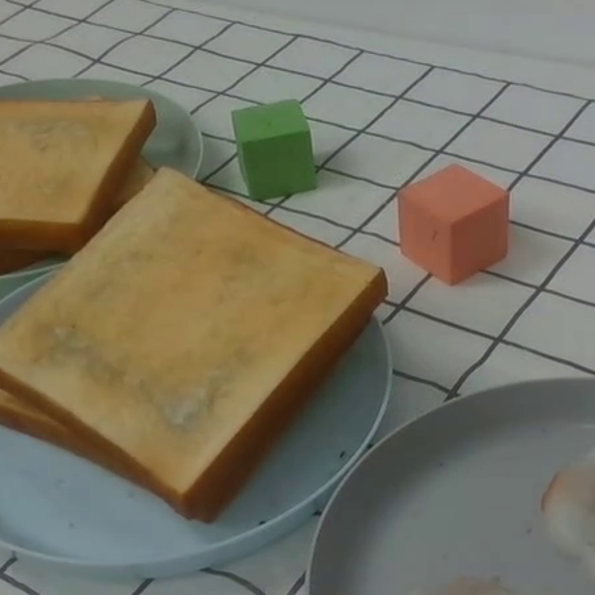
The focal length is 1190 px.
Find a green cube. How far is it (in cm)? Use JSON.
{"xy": [270, 127], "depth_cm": 59.0}
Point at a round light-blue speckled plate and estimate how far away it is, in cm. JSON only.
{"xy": [59, 512], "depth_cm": 44.9}
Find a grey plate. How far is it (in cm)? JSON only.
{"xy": [433, 519], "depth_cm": 42.6}
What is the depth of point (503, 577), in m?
0.402
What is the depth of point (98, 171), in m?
0.567
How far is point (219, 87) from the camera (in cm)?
70.5
